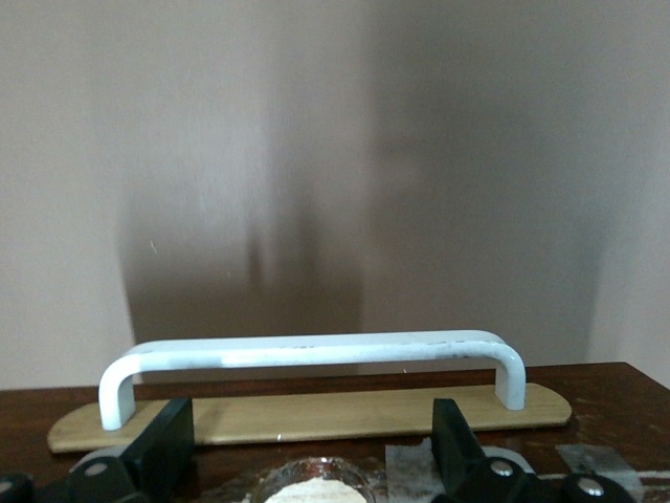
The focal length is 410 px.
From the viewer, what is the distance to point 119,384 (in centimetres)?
15.3

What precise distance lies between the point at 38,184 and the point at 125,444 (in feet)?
0.70

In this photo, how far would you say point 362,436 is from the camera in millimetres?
158

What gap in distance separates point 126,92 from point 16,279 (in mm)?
158

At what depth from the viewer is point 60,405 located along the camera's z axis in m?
0.18

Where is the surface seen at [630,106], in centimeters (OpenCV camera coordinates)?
(20.4, -10.4, 28.0)

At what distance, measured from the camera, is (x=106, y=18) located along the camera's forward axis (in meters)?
0.25

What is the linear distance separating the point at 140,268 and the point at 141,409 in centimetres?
15.0

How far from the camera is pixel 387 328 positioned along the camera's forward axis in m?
0.32

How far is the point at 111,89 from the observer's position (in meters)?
0.26

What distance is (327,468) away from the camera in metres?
0.14

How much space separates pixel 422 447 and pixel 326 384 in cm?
6.1

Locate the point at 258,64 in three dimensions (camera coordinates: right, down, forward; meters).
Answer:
(-0.052, -0.124, 0.262)

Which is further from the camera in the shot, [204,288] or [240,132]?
[204,288]

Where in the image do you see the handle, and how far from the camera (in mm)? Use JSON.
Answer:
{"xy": [315, 350], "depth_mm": 153}

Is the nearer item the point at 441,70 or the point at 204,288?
the point at 441,70

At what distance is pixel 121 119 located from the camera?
26.6 centimetres
